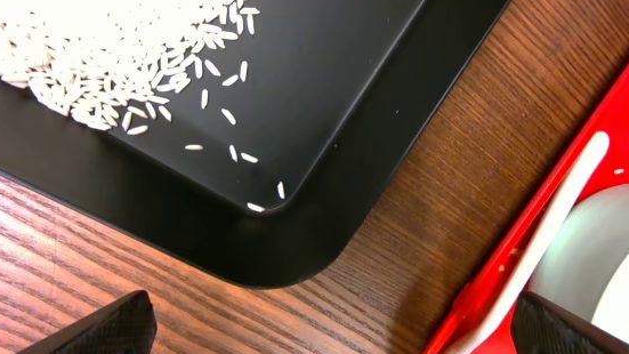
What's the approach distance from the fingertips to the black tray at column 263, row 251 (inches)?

Approximately 1.2 in.

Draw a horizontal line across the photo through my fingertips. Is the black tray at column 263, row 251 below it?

No.

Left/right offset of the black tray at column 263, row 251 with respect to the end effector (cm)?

Around 2.4 cm to the left.

